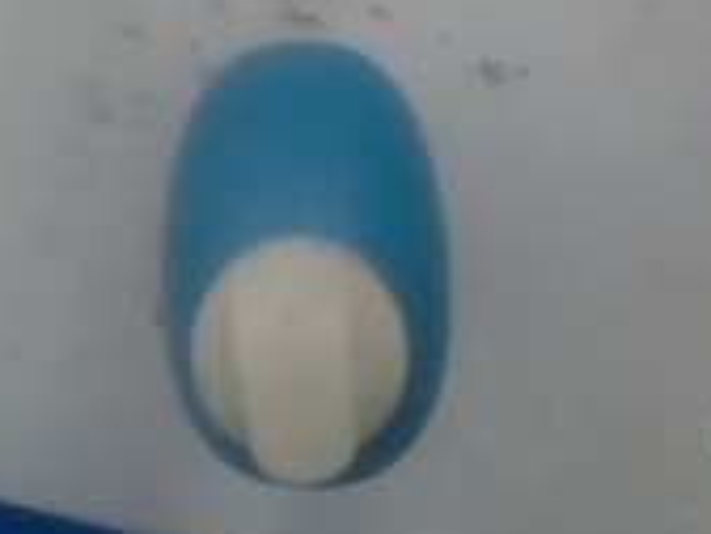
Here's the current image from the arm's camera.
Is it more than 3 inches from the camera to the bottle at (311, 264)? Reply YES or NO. YES
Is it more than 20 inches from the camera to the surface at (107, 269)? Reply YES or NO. NO
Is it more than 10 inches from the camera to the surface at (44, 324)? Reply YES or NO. YES
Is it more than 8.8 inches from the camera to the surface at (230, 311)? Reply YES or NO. NO
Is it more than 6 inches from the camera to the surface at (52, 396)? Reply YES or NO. YES
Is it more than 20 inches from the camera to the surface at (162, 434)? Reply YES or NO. NO
